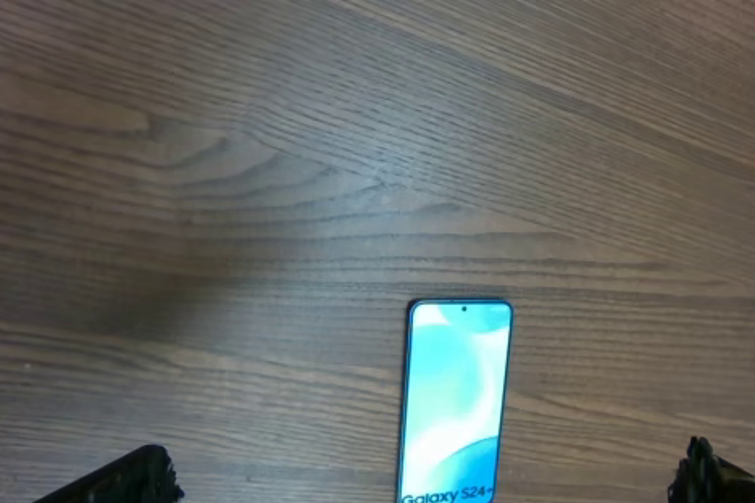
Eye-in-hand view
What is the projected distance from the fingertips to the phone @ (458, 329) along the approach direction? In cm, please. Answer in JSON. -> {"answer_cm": 23.8}
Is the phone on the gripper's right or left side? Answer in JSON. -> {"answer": "right"}
